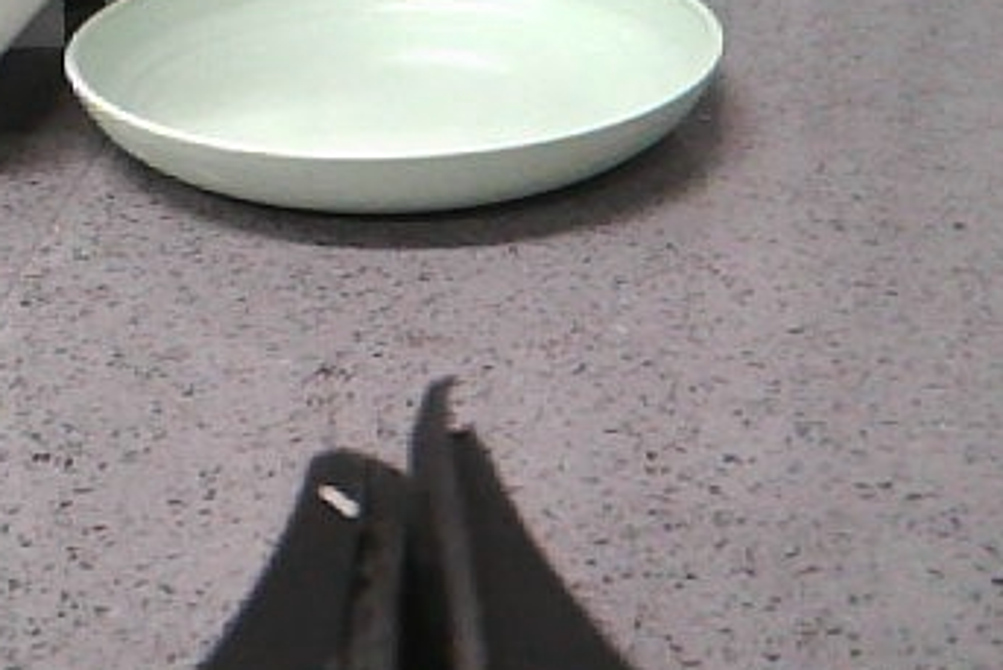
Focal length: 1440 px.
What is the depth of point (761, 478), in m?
0.275
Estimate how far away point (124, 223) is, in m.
0.387
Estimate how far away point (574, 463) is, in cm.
28.1
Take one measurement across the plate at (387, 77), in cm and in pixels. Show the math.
Real size ~ 18.5 cm
Edge pixels: (71, 78), (706, 78)
Size in the image = 706 - 71 = 635 px
